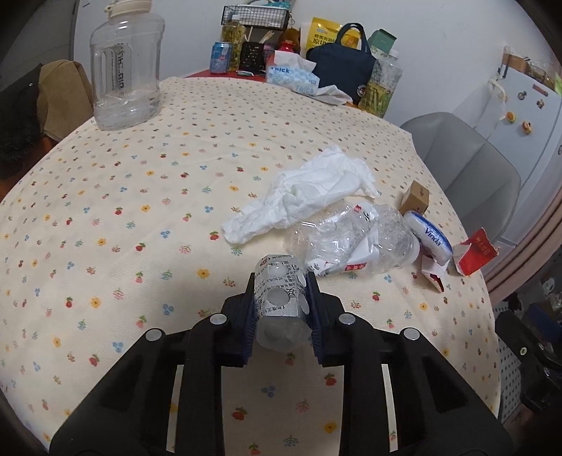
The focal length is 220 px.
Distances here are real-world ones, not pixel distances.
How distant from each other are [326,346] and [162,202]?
16.2 cm

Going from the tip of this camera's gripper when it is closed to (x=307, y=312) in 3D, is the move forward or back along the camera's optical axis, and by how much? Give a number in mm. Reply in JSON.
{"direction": "back", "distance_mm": 38}

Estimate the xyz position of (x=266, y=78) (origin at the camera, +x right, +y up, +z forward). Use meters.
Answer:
(-0.036, 0.377, 0.466)

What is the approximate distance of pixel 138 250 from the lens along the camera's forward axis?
129 millimetres

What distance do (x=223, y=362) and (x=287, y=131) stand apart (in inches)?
11.90

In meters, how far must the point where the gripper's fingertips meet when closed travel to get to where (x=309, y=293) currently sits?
0.034

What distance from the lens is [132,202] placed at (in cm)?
15.4

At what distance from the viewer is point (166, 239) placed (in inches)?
5.56

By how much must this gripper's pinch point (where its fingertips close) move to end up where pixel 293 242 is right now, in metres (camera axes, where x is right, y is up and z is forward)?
(0.010, 0.022, 0.025)

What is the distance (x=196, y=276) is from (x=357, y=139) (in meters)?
0.356

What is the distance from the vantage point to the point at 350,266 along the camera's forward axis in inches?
4.87

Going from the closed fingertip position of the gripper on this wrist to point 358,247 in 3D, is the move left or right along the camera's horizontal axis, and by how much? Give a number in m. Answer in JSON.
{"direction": "right", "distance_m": 0.048}

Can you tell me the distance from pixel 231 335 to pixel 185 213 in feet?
0.384

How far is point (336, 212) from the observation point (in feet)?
0.530

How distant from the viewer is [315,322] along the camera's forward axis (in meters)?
0.080

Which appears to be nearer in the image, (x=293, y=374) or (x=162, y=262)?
(x=293, y=374)

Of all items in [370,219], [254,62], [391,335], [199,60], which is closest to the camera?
[391,335]

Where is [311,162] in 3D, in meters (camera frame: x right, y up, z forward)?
(0.033, 0.068, 0.228)

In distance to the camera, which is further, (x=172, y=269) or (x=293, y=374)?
(x=172, y=269)

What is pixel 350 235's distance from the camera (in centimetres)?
14.1

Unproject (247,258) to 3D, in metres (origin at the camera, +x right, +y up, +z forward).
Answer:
(-0.023, -0.024, 0.147)

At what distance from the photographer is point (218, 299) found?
0.123 metres

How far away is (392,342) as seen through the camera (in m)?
0.067

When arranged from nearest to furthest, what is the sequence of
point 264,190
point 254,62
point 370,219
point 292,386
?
point 292,386, point 370,219, point 264,190, point 254,62

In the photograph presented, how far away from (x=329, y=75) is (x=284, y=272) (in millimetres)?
665

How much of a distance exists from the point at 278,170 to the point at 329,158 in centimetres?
6.2

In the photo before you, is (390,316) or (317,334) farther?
(390,316)
